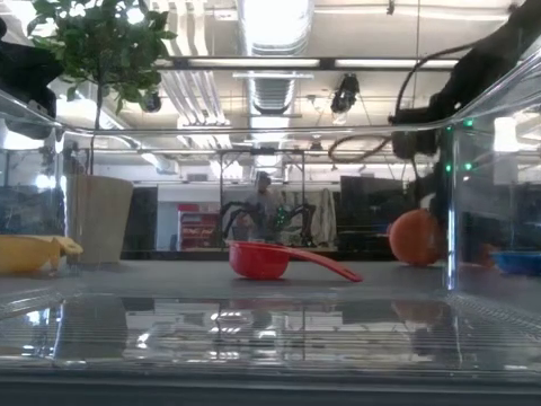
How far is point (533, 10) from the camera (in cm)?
46.1
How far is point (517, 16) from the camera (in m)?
0.47
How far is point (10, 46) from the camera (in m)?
0.34
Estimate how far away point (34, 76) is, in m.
0.36
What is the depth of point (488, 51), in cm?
47.5
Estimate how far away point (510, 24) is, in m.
0.47
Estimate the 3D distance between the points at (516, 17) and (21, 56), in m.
0.57
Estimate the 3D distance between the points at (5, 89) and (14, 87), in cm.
1.1
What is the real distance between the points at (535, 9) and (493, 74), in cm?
9.2
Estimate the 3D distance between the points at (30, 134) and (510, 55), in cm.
58.8
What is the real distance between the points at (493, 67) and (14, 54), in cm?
54.0
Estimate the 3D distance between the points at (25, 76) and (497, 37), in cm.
55.7
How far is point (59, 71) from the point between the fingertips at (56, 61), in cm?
0.9
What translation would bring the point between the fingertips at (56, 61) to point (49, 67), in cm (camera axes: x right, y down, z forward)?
-1.1, 0.3, 0.5
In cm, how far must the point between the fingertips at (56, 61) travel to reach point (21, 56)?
2.8
